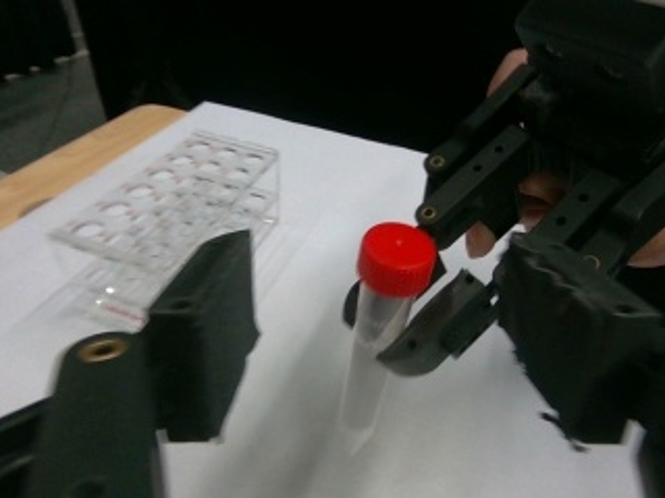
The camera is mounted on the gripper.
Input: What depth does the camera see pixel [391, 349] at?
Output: 142 millimeters
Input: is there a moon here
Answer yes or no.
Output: no
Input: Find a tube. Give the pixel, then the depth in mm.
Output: [368, 364], 150 millimeters
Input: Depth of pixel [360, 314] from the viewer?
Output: 143 millimeters
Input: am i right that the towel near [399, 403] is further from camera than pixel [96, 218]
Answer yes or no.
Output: I don't see the towel anywhere in the frame.
